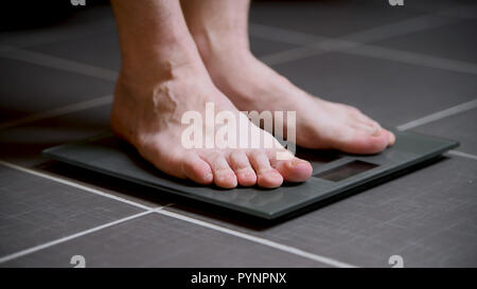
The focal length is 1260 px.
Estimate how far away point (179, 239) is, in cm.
109.0
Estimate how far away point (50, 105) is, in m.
1.484
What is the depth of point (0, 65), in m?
1.685
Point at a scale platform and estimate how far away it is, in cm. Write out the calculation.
Location: (260, 198)
Edge pixels: (50, 157), (457, 144)
Span in the image = √((457 - 50)² + (157 - 144)²) = 407 px
Physical span ≈ 39.0 cm
Distance from the camera = focal length · physical span / span in the image = 1260 · 39.0 / 407 = 120.7 cm
